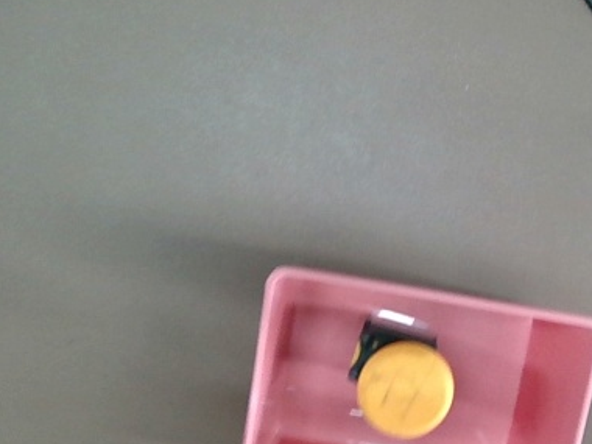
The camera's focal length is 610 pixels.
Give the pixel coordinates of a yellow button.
x=402, y=390
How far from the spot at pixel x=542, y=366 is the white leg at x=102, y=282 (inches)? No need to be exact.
not in the image
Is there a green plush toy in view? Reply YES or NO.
NO
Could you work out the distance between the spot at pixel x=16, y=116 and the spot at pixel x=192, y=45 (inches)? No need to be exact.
4
